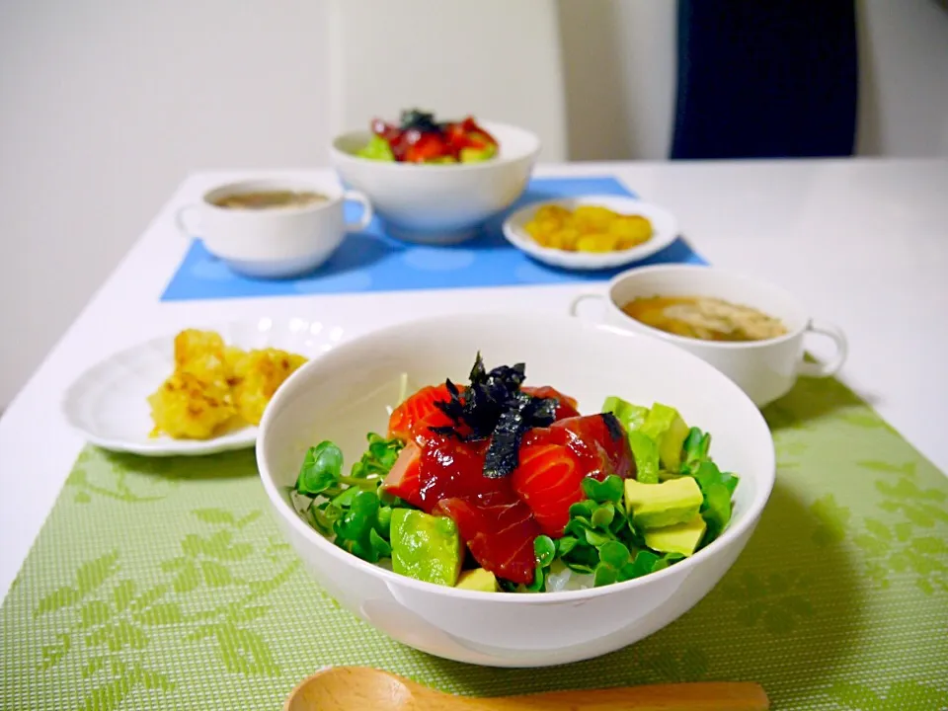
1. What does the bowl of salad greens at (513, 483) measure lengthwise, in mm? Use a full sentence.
The estimated length of the bowl of salad greens at (513, 483) is 190 mm.
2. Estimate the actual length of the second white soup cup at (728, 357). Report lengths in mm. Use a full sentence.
The span of the second white soup cup at (728, 357) along its longest direction is 135 mm.
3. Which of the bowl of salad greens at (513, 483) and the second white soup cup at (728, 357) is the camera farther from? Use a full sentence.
In this photo, of the bowl of salad greens at (513, 483) and the second white soup cup at (728, 357), the more distant one is the second white soup cup.
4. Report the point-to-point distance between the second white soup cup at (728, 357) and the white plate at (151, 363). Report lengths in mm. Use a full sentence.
The second white soup cup at (728, 357) and the white plate at (151, 363) sit about 285 mm from each other.
